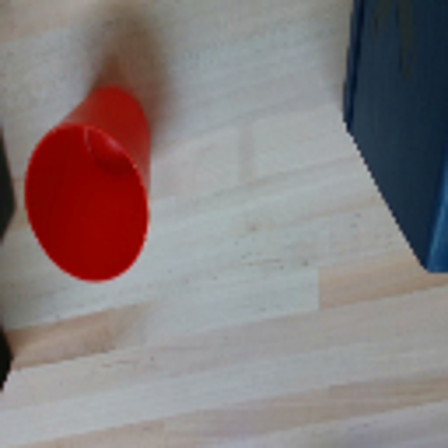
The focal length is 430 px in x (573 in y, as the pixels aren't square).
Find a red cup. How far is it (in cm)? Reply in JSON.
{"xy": [85, 194], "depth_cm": 32.2}
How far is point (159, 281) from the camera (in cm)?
39.4
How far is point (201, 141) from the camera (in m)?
0.345
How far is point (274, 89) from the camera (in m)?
0.329
